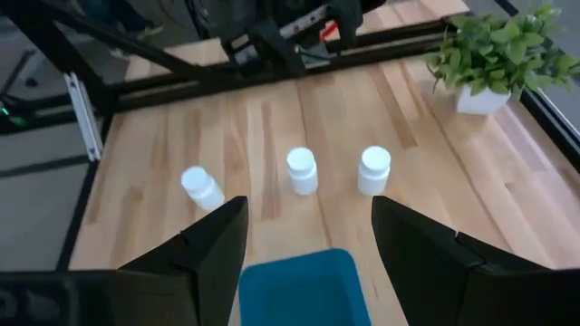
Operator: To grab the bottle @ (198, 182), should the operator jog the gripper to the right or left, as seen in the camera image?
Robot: left
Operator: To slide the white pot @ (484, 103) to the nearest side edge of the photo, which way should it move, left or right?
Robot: right
